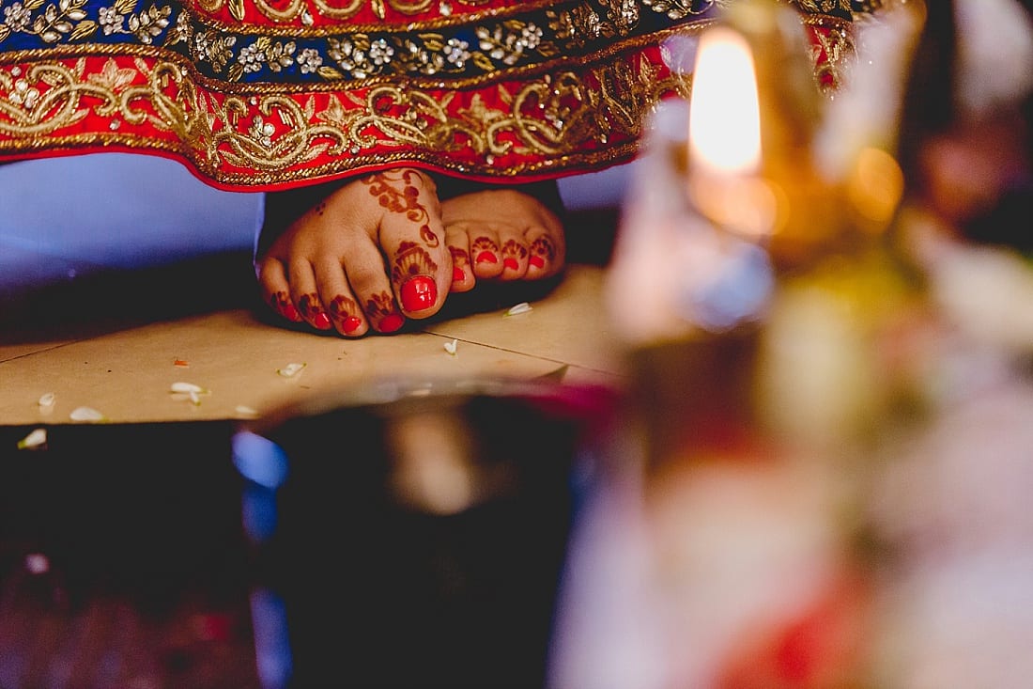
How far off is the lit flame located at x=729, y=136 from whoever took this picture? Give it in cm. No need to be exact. Approximately 31 cm
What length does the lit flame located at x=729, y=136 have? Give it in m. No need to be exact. Approximately 0.05 m
